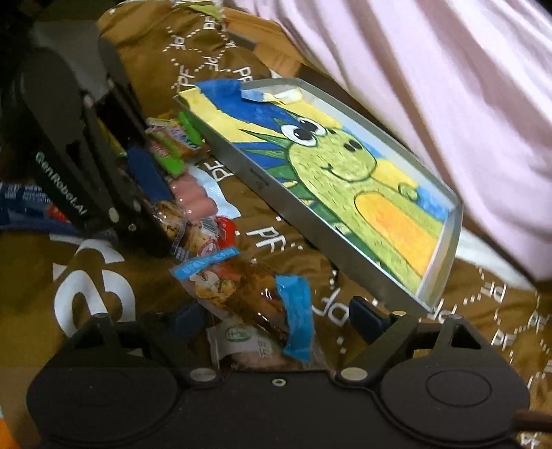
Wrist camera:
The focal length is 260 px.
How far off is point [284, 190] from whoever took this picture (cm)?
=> 20.8
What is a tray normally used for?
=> A tray is normally used for holding or carrying things.
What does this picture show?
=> A black gripper is over a brown cloth with white lettering, where small wrapped packets lie near a grey-edged tray with a green cartoon character on it.
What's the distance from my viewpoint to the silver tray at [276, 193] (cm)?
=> 21.7
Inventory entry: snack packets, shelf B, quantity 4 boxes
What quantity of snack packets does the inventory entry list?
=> The entry lists 4 boxes.
